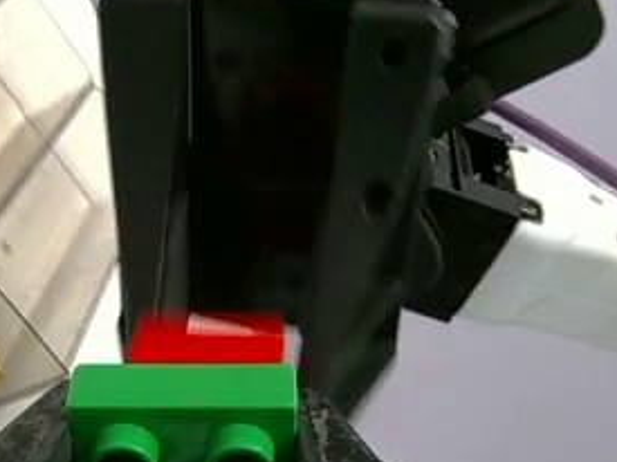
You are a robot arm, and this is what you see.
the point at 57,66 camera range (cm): 58.9
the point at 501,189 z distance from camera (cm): 33.9
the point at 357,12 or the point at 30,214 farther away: point at 30,214
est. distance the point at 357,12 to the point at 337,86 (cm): 1.9
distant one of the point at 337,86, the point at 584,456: point at 584,456
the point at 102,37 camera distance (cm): 21.6
